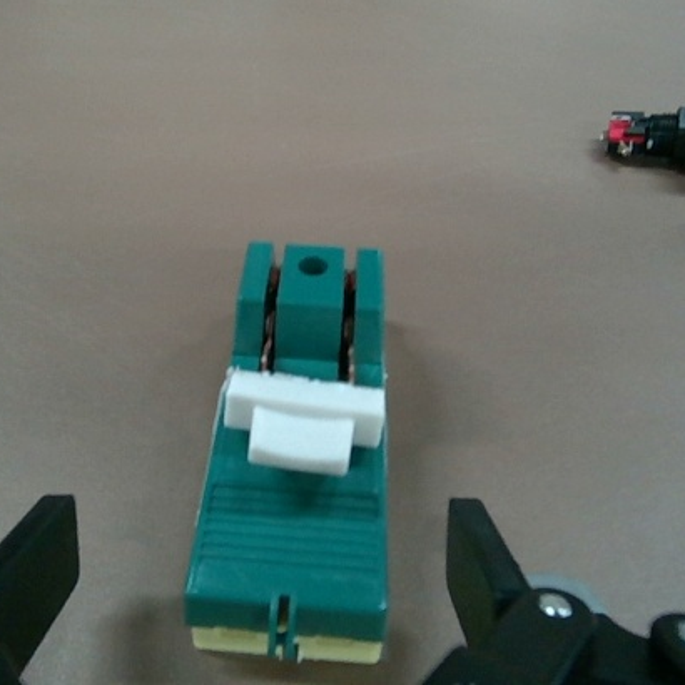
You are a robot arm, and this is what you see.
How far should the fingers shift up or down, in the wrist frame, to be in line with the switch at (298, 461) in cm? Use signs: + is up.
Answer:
2.6
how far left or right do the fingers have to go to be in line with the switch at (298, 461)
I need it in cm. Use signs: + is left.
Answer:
-0.9
